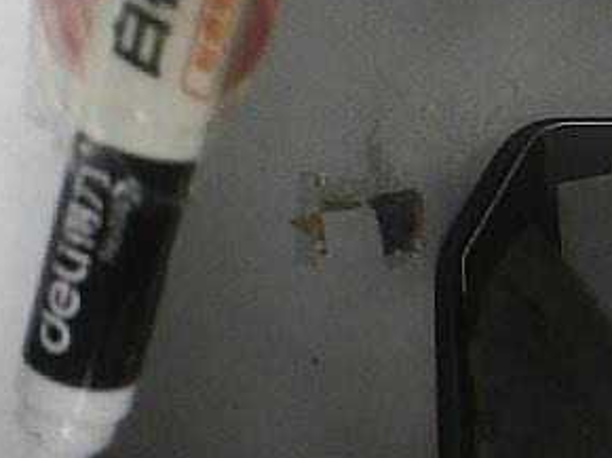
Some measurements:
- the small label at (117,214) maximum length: 1.1 inches
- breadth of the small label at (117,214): 0.5 inches
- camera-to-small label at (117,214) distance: 4.5 inches
